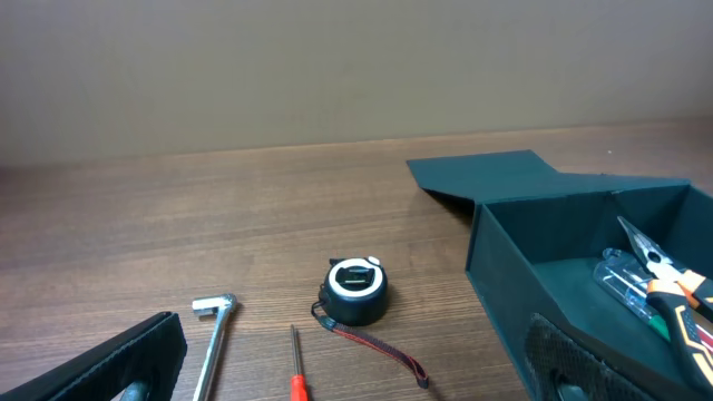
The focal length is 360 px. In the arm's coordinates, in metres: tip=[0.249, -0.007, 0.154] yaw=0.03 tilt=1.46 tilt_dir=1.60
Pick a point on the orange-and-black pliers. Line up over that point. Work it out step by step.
Orange-and-black pliers: pixel (680, 290)
Spot straight below the gripper: below the image
Error right in the image ≈ 0.230 m
Error up in the image ≈ 0.121 m
Image right, in the arm's axes = (cos(yaw), sin(yaw)) = (cos(0.03), sin(0.03)) = (1.000, 0.030)
Image up, in the arm's axes = (-sin(yaw), cos(yaw)) = (-0.030, 1.000)
Move = error right × image right + error up × image up = 0.230 × (1.000, 0.030) + 0.121 × (-0.030, 1.000) = (0.226, 0.128) m
New position = tip + move = (0.249, -0.007) + (0.226, 0.128) = (0.475, 0.121) m
Length of the move = √(0.226² + 0.128²) = 0.260 m
Lined up already (within 0.02 m)? 0.260 ≥ 0.02, so no
